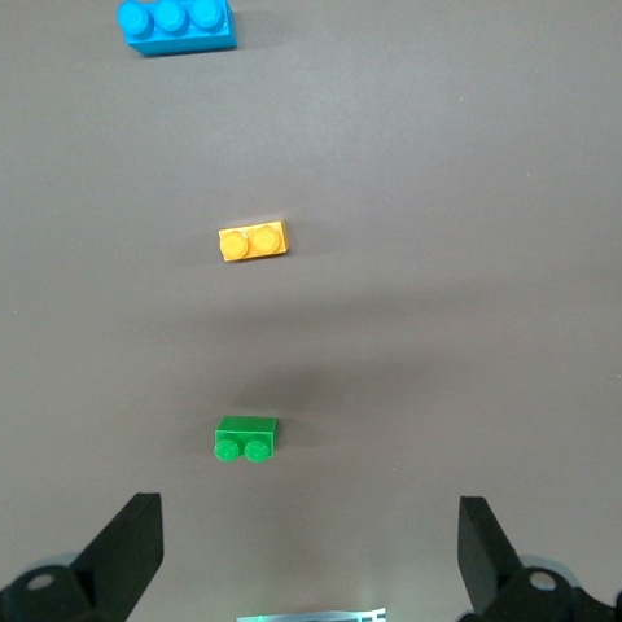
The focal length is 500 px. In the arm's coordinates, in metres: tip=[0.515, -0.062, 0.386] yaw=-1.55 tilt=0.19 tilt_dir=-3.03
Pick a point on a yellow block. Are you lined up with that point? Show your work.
Yellow block: pixel (255, 240)
Going straight down, the gripper lands at: (328, 277)
Error right in the image ≈ -0.068 m
Error up in the image ≈ 0.046 m
Image right, in the arm's axes = (cos(yaw), sin(yaw)) = (cos(-1.55), sin(-1.55)) = (0.021, -1.000)
Image up, in the arm's axes = (-sin(yaw), cos(yaw)) = (1.000, 0.021)
Move = error right × image right + error up × image up = -0.068 × (0.021, -1.000) + 0.046 × (1.000, 0.021) = (0.045, 0.069) m
Target = tip + move = (0.515, -0.062) + (0.045, 0.069) = (0.560, 0.007) m
Distance to move = √(0.045² + 0.069²) = 0.082 m
Lined up (within 0.02 m)? 0.082 ≥ 0.02, so no
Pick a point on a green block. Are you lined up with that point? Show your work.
Green block: pixel (250, 437)
Going straight down, the gripper lands at: (328, 277)
Error right in the image ≈ -0.087 m
Error up in the image ≈ -0.162 m
Image right, in the arm's axes = (cos(yaw), sin(yaw)) = (cos(-1.55), sin(-1.55)) = (0.021, -1.000)
Image up, in the arm's axes = (-sin(yaw), cos(yaw)) = (1.000, 0.021)
Move = error right × image right + error up × image up = -0.087 × (0.021, -1.000) + (-0.162) × (1.000, 0.021) = (-0.164, 0.084) m
Target = tip + move = (0.515, -0.062) + (-0.164, 0.084) = (0.351, 0.022) m
Distance to move = √((-0.164)² + 0.084²) = 0.184 m
Lined up (within 0.02 m)? 0.184 ≥ 0.02, so no
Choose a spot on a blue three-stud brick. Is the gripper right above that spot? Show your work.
Blue three-stud brick: pixel (166, 26)
Going straight down, the gripper lands at: (328, 277)
Error right in the image ≈ -0.133 m
Error up in the image ≈ 0.234 m
Image right, in the arm's axes = (cos(yaw), sin(yaw)) = (cos(-1.55), sin(-1.55)) = (0.021, -1.000)
Image up, in the arm's axes = (-sin(yaw), cos(yaw)) = (1.000, 0.021)
Move = error right × image right + error up × image up = -0.133 × (0.021, -1.000) + 0.234 × (1.000, 0.021) = (0.231, 0.138) m
Target = tip + move = (0.515, -0.062) + (0.231, 0.138) = (0.746, 0.076) m
Distance to move = √(0.231² + 0.138²) = 0.269 m
Lined up (within 0.02 m)? 0.269 ≥ 0.02, so no
